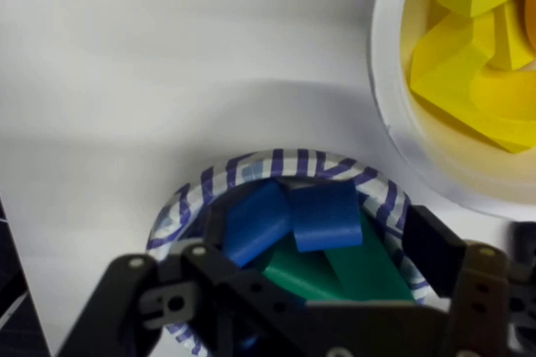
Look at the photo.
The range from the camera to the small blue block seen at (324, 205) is 16 centimeters.
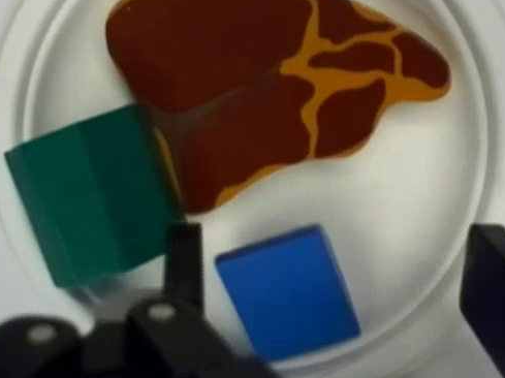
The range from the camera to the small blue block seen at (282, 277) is 17 centimeters.
